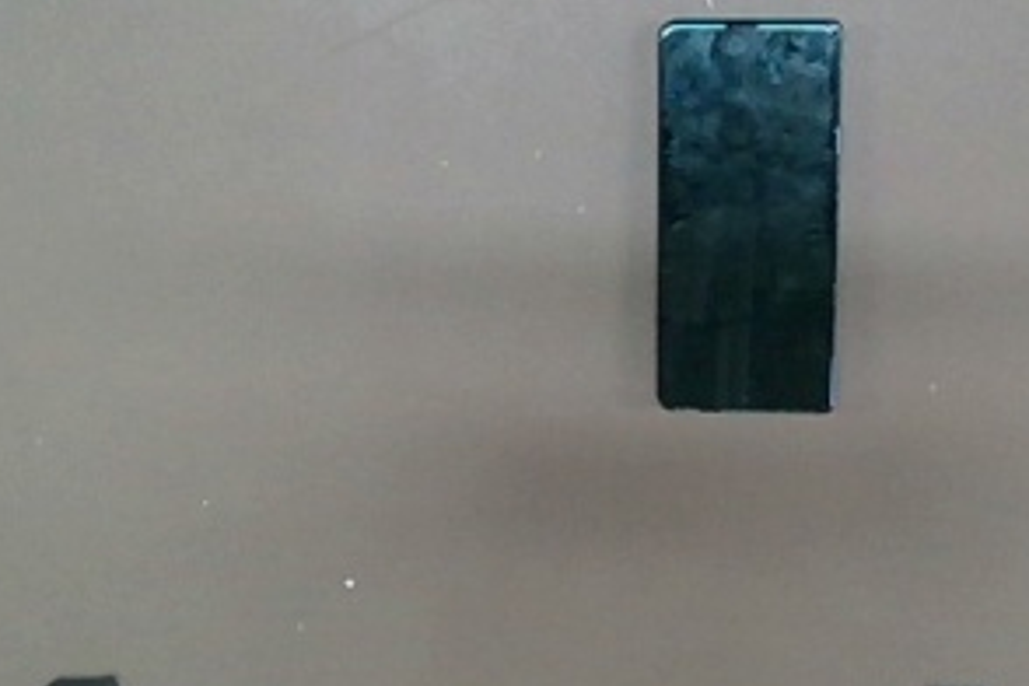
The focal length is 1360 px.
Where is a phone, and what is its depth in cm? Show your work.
Pixel: (750, 89)
Endpoints: (750, 22), (750, 411)
Apparent size = 411 - 22 = 389 px
Real size: about 15.6 cm
Distance = focal length * real size / apparent size = 1360 * 15.6 / 389 = 54.5 cm
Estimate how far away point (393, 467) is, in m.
0.561
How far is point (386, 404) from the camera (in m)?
0.558
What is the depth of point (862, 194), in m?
0.544
